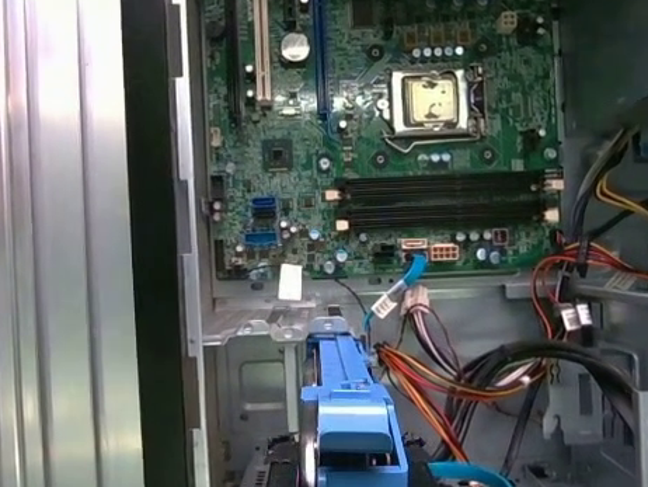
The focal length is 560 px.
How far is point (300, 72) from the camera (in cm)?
39.2
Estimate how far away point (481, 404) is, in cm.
39.9
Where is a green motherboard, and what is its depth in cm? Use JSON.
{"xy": [382, 101], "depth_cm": 38.9}
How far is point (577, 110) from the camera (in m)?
0.378
